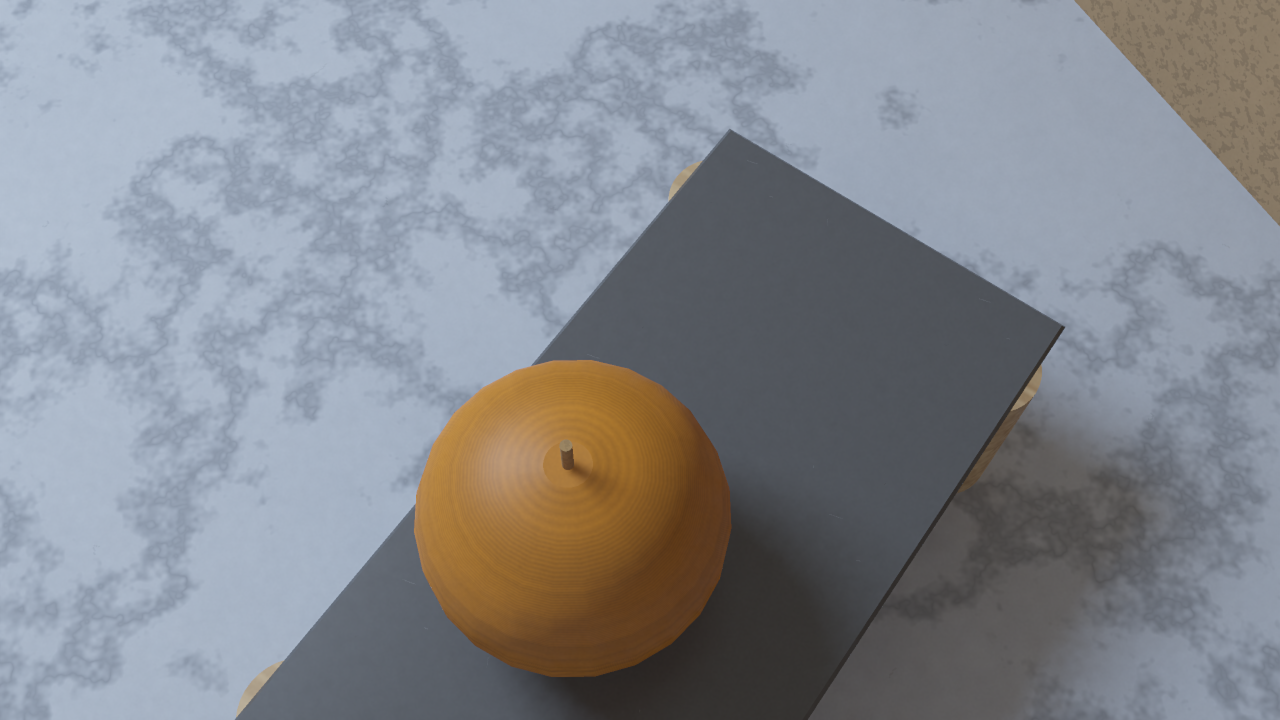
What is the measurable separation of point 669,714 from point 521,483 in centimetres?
7.8

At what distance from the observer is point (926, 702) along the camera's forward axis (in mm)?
379

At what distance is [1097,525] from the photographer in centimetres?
40.2

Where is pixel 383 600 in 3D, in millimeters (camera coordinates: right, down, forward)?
(-62, 58, 327)

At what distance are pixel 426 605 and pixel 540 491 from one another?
0.233 ft

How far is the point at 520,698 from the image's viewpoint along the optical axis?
1.039ft

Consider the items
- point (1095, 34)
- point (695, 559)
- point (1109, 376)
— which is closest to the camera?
point (695, 559)

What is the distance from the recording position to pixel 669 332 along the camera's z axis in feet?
1.175

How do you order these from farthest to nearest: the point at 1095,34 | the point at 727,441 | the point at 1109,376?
the point at 1095,34 > the point at 1109,376 > the point at 727,441

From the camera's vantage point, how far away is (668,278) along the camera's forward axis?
0.365 meters

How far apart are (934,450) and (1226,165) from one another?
0.188m

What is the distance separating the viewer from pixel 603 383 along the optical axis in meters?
0.287

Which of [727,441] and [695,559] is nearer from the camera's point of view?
[695,559]

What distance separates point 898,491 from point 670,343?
0.070 m

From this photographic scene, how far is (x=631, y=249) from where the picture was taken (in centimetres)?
36.9

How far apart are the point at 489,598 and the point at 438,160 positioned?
218 millimetres

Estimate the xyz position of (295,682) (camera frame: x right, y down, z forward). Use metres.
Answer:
(-0.081, 0.075, 0.318)

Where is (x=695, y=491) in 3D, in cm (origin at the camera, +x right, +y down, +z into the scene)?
(1.1, 2.7, 28.1)

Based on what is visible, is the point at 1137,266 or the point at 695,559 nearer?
the point at 695,559

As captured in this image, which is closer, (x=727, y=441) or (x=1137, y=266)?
(x=727, y=441)

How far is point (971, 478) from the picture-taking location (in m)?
0.396

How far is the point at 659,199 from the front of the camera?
1.474 ft

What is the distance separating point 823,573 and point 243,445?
0.607ft
